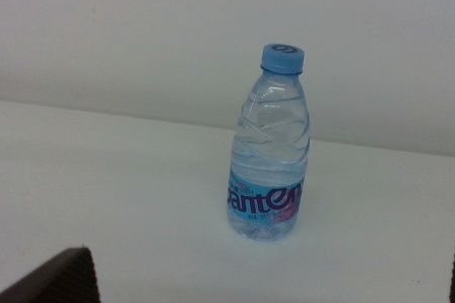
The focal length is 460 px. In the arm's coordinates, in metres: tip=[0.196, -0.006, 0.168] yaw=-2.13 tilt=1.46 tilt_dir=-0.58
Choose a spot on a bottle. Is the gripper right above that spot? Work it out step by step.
Bottle: at (271, 137)
Going straight down, the gripper lands: below the picture
Offset right in the picture ≈ 0.013 m
Offset up in the picture ≈ 0.225 m
Picture right, in the arm's axes = (cos(yaw), sin(yaw)) = (cos(-2.13), sin(-2.13)) = (-0.531, -0.848)
Picture up, in the arm's axes = (-sin(yaw), cos(yaw)) = (0.848, -0.531)
Move = offset right × picture right + offset up × picture up = 0.013 × (-0.531, -0.848) + 0.225 × (0.848, -0.531) = (0.184, -0.130) m
Goal = tip + move = (0.196, -0.006) + (0.184, -0.130) = (0.380, -0.136) m
Distance to move = √(0.184² + (-0.130)²) = 0.225 m
Lined up (within 0.02 m)? 0.225 ≥ 0.02, so no
